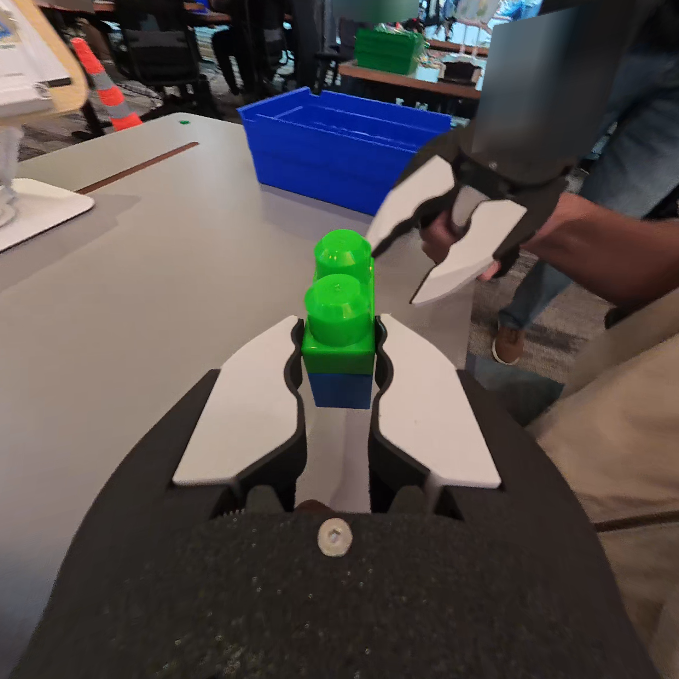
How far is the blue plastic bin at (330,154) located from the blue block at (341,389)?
0.391 m

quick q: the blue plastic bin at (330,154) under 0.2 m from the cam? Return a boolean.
false

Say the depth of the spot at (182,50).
2.138 m

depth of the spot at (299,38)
1.844 m

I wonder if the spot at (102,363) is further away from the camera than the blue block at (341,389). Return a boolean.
true

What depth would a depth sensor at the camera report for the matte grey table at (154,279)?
0.326 m

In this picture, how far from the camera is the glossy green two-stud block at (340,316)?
0.108 m

